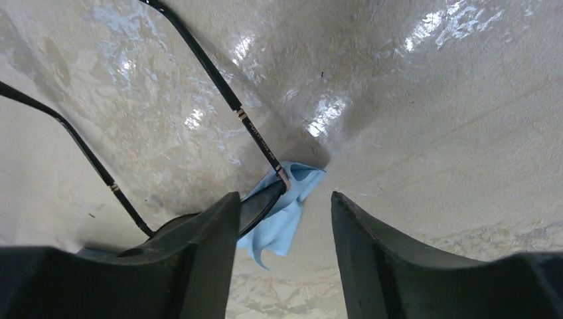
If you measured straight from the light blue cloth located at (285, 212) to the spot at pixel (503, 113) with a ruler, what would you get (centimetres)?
~13.5 cm.
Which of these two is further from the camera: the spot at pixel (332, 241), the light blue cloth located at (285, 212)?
The spot at pixel (332, 241).
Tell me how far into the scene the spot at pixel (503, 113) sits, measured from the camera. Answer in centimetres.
~13.7 cm.
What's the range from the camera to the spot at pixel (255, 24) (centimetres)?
~13.4 cm.
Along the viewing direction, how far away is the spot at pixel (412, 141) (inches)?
~6.2 in.
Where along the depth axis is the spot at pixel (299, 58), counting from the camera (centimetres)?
~14.0 cm.
